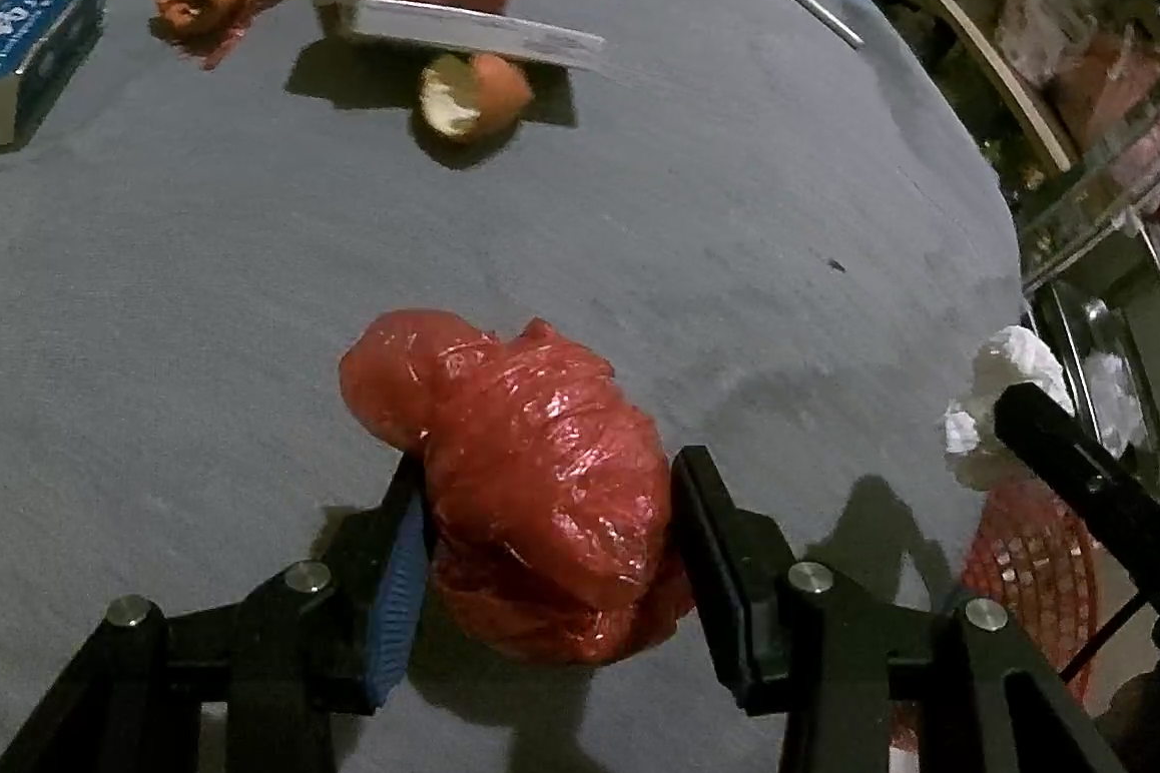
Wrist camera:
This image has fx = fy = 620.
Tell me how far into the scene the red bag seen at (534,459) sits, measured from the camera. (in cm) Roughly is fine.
The depth is 9cm.
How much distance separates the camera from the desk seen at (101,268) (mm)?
It's roughly 169mm from the lens.
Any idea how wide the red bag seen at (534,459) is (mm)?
That'd be about 41mm.
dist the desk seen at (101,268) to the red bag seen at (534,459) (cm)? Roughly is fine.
I get 17cm.
